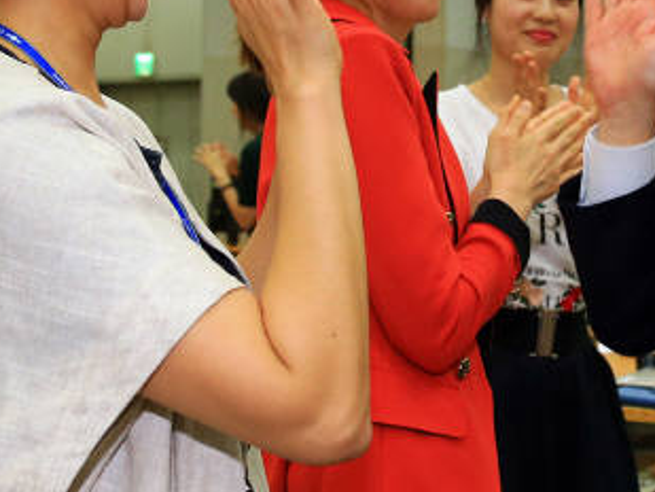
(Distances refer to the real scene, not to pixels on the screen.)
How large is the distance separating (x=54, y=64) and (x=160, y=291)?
0.32 meters

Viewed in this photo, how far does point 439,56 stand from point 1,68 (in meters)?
8.81

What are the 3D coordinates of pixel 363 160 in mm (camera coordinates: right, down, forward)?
(48, -115, 1705)

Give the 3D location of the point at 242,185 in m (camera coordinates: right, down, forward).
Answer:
(-0.38, -0.28, 5.84)

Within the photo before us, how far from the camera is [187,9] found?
462 inches

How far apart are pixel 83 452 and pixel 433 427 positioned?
82 cm

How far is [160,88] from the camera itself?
12246 mm

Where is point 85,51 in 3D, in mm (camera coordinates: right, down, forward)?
(-230, -186, 1233)

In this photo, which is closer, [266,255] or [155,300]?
[155,300]

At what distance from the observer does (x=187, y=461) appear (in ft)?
3.79

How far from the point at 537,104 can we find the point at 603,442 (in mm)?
745

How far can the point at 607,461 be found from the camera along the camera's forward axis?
2.77 m

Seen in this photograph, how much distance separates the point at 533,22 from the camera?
10.2 ft

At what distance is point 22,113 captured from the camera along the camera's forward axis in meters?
1.03

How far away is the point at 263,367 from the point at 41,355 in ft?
0.56

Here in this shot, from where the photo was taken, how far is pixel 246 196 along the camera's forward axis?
610 centimetres

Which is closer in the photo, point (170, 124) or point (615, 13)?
point (615, 13)

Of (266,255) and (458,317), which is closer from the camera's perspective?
(266,255)

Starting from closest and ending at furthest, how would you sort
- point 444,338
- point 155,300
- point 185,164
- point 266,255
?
point 155,300 < point 266,255 < point 444,338 < point 185,164

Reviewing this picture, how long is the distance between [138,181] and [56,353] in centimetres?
15

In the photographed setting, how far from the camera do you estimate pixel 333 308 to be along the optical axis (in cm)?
106

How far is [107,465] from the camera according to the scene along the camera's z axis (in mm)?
1099

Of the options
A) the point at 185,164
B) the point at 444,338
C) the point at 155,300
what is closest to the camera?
the point at 155,300
